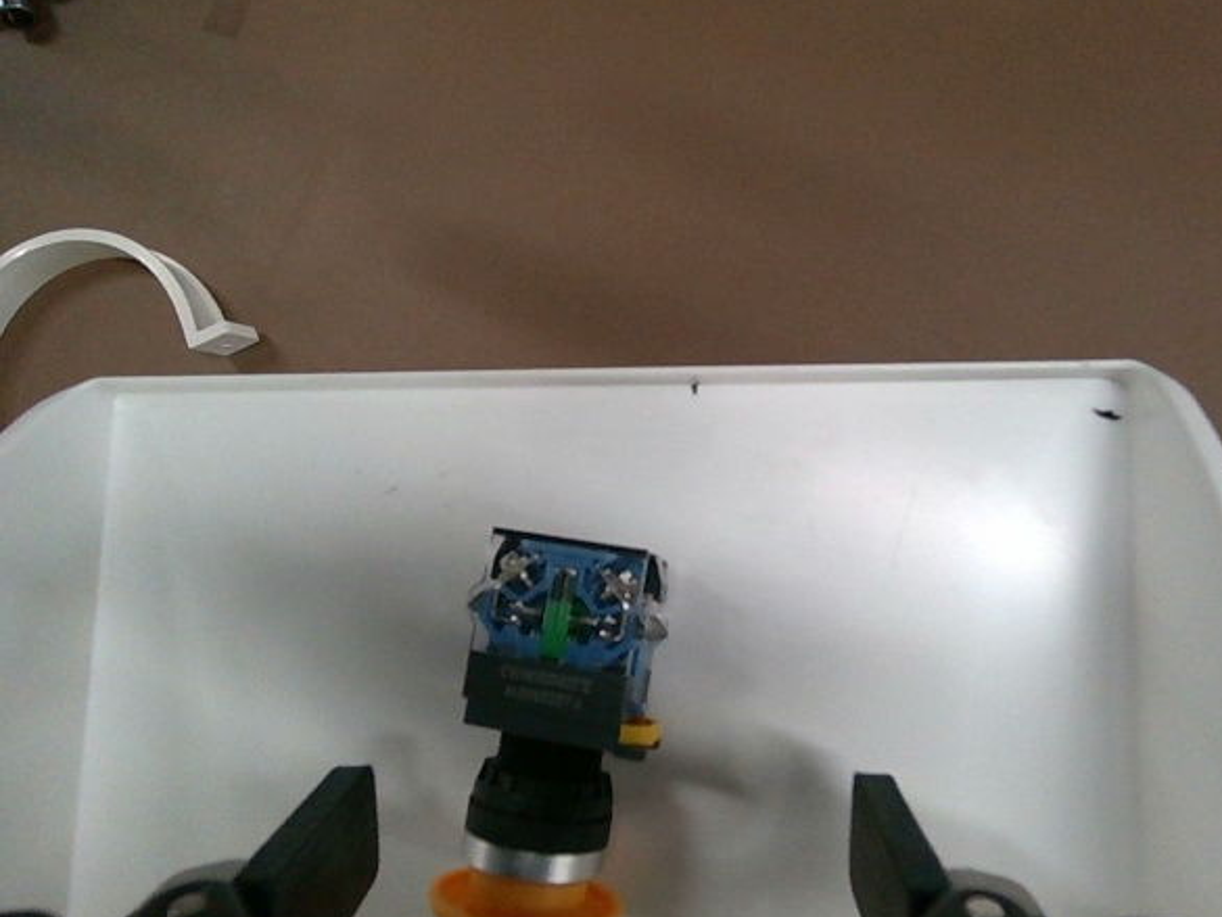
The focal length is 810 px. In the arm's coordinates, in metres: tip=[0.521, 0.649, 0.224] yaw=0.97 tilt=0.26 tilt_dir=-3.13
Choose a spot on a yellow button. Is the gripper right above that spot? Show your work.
Yellow button: pixel (556, 721)
Where the gripper would land: (641, 762)
Offset right in the image ≈ -0.015 m
Offset up in the image ≈ 0.013 m
Image right, in the arm's axes = (cos(yaw), sin(yaw)) = (cos(0.97), sin(0.97)) = (0.565, 0.825)
Image up, in the arm's axes = (-sin(yaw), cos(yaw)) = (-0.825, 0.565)
Move = offset right * image right + offset up * image up = -0.015 * (0.565, 0.825) + 0.013 * (-0.825, 0.565) = (-0.019, -0.005) m
Target = tip + move = (0.521, 0.649) + (-0.019, -0.005) = (0.502, 0.644) m
Length of the move = sqrt((-0.019)^2 + (-0.005)^2) = 0.01965 m
Lined up (within 0.02 m)? 0.01965 < 0.02, so yes
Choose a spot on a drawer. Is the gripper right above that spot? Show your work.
Drawer: pixel (1003, 619)
Where the gripper would land: (641, 762)
Offset right in the image ≈ 0.082 m
Offset up in the image ≈ 0.033 m
Image right, in the arm's axes = (cos(yaw), sin(yaw)) = (cos(0.97), sin(0.97)) = (0.565, 0.825)
Image up, in the arm's axes = (-sin(yaw), cos(yaw)) = (-0.825, 0.565)
Move = offset right * image right + offset up * image up = 0.082 * (0.565, 0.825) + 0.033 * (-0.825, 0.565) = (0.019, 0.086) m
Target = tip + move = (0.521, 0.649) + (0.019, 0.086) = (0.540, 0.735) m
Length of the move = sqrt(0.019^2 + 0.086^2) = 0.088 m
Lined up (within 0.02 m)? 0.088 >= 0.02, so no
